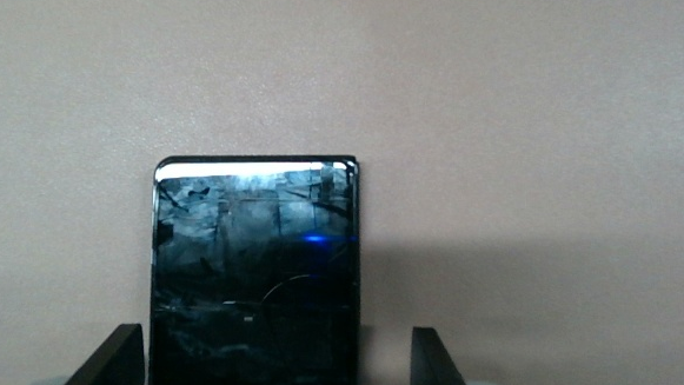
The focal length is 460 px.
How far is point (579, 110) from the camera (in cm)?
16.7
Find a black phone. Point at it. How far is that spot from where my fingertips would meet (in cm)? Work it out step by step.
Where the fingertips would meet: pixel (281, 338), depth ≈ 16.4 cm
Black phone: pixel (257, 276), depth ≈ 15.4 cm
Forward = object depth − fingertip depth = 15.4 − 16.4 = -1.0 cm
Right of the fingertips ≈ -0.7 cm
Down from the fingertips ≈ -2.5 cm
Straight-line distance = √(forward² + right² + down²) = √((-1.0)² + (-0.7)² + (-2.5)²) = 2.8 cm
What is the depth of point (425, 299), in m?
0.16
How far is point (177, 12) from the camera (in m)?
0.17
